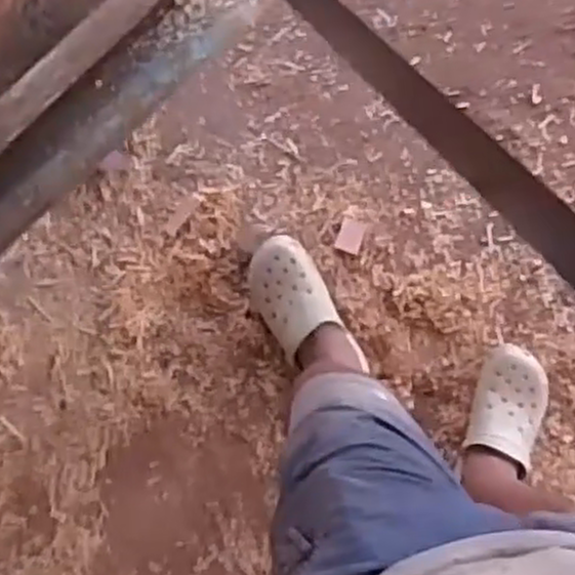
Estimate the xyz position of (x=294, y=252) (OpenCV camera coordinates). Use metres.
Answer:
(0.012, -0.055, 1.225)

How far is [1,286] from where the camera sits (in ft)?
4.29

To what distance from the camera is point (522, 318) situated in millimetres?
1250

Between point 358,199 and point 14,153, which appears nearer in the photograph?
point 14,153

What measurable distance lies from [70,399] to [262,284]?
371mm

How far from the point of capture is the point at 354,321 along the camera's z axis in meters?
1.26

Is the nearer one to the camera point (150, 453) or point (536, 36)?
point (536, 36)

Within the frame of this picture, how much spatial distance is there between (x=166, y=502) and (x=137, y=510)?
51mm

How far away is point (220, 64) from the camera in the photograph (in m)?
1.25

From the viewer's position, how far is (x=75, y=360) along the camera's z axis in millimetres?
1319

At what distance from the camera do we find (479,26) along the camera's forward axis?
120.2 cm

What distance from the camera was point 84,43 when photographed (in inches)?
18.25

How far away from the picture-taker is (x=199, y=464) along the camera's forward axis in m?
1.32

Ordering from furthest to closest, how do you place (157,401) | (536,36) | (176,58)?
(157,401) > (536,36) > (176,58)

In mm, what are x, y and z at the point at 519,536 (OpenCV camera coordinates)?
(159, 169, 547)

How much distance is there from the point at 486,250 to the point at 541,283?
10.0 cm

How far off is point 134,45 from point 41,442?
98.3cm

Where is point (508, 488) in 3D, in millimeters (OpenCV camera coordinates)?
(335, 301, 1206)

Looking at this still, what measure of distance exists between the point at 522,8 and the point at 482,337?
519mm

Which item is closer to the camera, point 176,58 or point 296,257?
point 176,58

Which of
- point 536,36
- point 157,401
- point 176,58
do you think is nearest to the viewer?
point 176,58

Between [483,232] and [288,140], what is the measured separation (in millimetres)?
340

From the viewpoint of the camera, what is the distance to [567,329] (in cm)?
124.5
